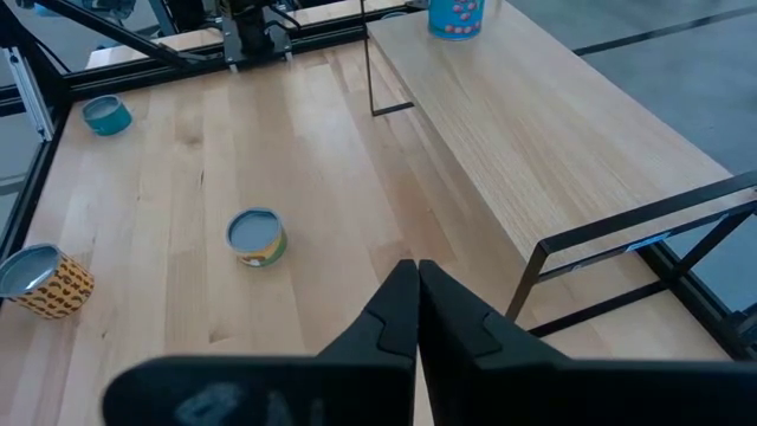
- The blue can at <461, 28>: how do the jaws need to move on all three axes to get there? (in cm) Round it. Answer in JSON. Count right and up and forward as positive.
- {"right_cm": 9, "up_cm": 10, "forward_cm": 41}
